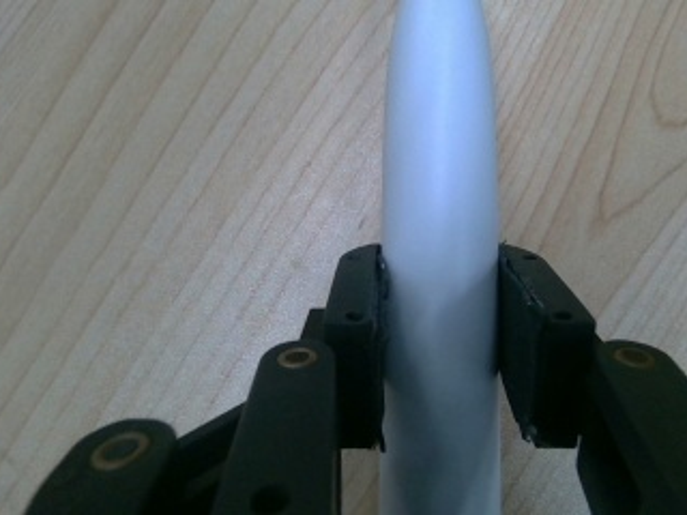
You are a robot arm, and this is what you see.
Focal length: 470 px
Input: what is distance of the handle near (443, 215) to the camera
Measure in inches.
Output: ~3.2 in
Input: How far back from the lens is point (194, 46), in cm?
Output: ~11.7 cm
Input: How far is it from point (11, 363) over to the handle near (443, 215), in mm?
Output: ~110 mm
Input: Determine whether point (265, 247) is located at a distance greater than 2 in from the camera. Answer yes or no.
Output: yes
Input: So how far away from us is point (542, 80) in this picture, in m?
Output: ~0.107 m
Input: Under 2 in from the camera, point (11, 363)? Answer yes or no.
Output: no
